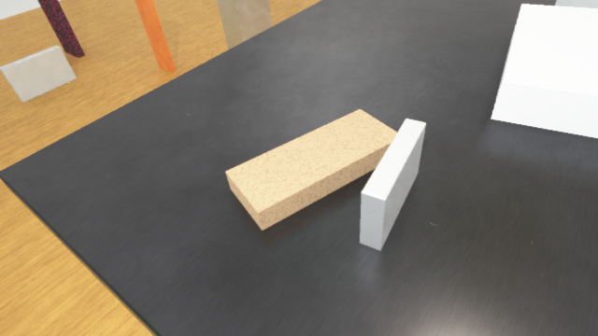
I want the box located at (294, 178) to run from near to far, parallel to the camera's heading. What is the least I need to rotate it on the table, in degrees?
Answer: ~61°
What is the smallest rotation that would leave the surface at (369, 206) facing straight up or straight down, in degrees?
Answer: ~90°
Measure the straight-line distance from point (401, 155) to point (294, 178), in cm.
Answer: ~8.7 cm
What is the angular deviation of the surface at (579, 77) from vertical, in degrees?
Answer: ~90°
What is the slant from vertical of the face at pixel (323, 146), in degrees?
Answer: ~90°
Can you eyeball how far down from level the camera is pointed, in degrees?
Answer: ~41°
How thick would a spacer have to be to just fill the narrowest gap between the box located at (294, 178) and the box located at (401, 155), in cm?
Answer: ~1.4 cm
